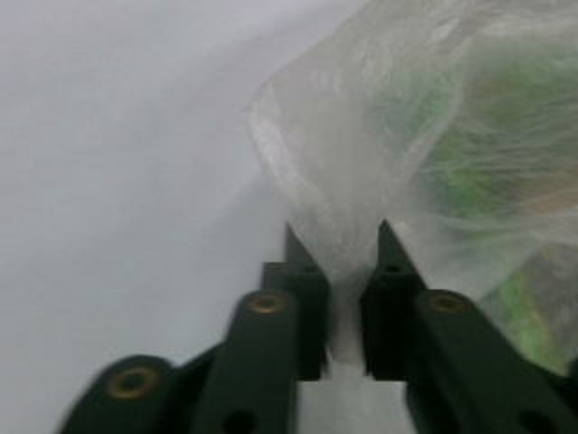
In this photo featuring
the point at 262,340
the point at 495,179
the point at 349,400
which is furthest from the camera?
the point at 495,179

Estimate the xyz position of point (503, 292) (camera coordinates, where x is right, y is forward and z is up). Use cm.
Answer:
(7.7, 13.9, -2.7)

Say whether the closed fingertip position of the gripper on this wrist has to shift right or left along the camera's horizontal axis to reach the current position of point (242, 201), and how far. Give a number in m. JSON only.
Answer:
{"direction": "left", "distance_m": 0.028}

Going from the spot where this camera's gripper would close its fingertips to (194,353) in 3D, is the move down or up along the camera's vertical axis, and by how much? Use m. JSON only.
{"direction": "down", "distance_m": 0.036}

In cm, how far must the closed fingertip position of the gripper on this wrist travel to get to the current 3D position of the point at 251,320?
5.0

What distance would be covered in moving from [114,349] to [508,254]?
0.142 m

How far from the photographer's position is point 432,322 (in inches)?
2.61

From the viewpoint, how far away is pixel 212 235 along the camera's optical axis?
0.136 meters

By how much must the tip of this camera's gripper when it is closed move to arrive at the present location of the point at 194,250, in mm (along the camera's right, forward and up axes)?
(-44, 20, -4)

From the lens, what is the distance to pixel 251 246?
0.137m

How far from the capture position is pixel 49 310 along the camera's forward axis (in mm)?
122

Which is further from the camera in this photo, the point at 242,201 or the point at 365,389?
the point at 242,201

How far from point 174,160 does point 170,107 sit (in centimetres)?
2.1

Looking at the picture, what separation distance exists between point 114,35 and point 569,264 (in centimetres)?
19.8

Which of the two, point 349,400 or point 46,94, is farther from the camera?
point 46,94

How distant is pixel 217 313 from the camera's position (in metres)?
0.129

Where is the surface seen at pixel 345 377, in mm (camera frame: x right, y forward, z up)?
(16, 111, -46)

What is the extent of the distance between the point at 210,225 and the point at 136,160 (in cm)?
3.5

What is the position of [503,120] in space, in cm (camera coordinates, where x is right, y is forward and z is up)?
(9.4, 16.9, 4.2)

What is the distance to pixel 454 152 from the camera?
16.2 cm

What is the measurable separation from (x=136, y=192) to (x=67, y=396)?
6.6 cm

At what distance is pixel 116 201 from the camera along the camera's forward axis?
13.4 centimetres

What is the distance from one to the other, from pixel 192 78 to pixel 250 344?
0.392 feet

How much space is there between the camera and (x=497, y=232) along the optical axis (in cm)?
15.0

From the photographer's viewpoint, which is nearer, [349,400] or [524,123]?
[349,400]

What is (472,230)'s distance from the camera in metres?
0.148

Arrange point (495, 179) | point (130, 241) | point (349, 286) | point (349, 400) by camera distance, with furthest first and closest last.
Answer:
point (495, 179), point (130, 241), point (349, 400), point (349, 286)
